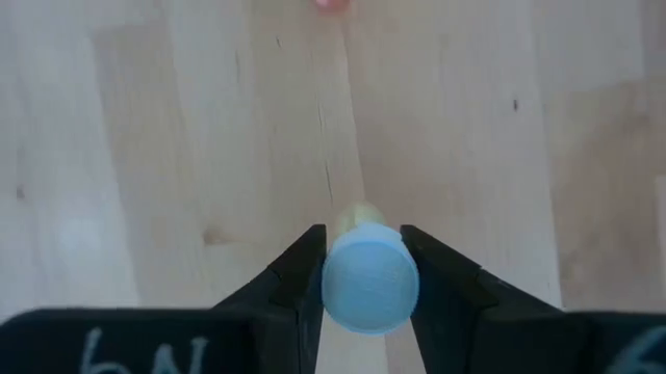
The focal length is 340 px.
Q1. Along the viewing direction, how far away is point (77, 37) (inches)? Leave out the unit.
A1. 7.4

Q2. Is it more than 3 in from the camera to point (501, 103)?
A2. yes

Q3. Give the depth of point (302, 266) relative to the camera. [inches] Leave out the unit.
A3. 2.9

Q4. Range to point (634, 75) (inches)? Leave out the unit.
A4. 6.4

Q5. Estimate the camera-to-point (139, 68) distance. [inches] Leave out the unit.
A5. 7.3

